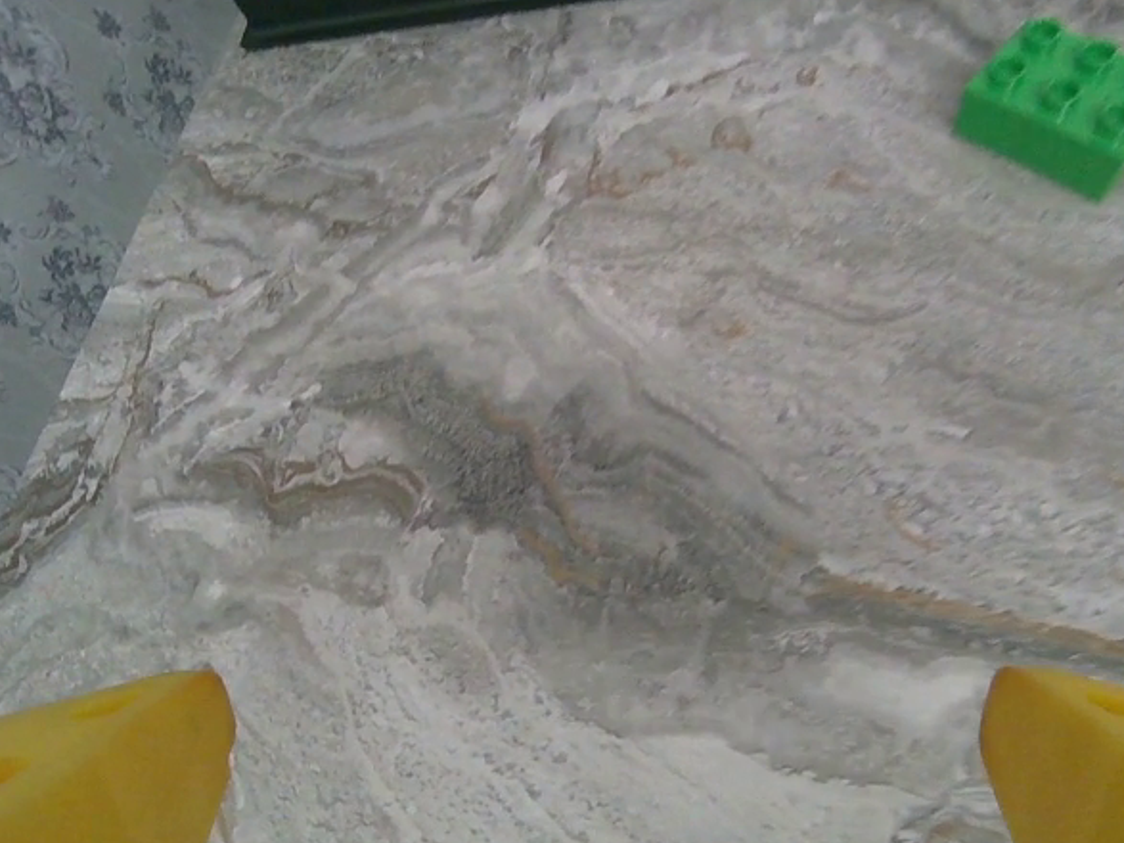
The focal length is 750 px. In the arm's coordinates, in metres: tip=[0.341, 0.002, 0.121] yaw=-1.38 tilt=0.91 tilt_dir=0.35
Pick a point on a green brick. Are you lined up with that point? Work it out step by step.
Green brick: at (1065, 104)
Spot straight below the gripper: (688, 752)
Offset right in the image ≈ 0.115 m
Offset up in the image ≈ 0.160 m
Image right, in the arm's axes = (cos(yaw), sin(yaw)) = (cos(-1.38), sin(-1.38)) = (0.190, -0.982)
Image up, in the arm's axes = (-sin(yaw), cos(yaw)) = (0.982, 0.190)
Move = offset right · image right + offset up · image up = 0.115 · (0.190, -0.982) + 0.160 · (0.982, 0.190) = (0.179, -0.083) m
Target = tip + move = (0.341, 0.002) + (0.179, -0.083) = (0.520, -0.081) m
Distance to move = √(0.179² + (-0.083)²) = 0.197 m
Lined up (within 0.02 m)? 0.197 ≥ 0.02, so no
